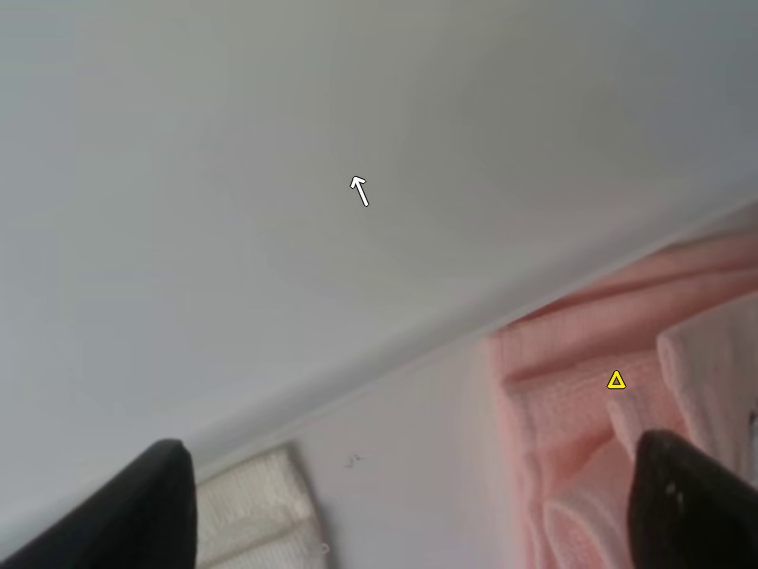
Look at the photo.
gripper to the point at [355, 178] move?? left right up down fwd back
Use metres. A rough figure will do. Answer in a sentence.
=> The move is 0.01 m to the left, 0.03 m up and 0.09 m forward.
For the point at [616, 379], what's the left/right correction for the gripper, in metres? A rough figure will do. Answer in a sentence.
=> I'd say 0.07 m to the right.
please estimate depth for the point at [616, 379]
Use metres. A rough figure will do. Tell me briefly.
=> Somewhere near 0.22 m.
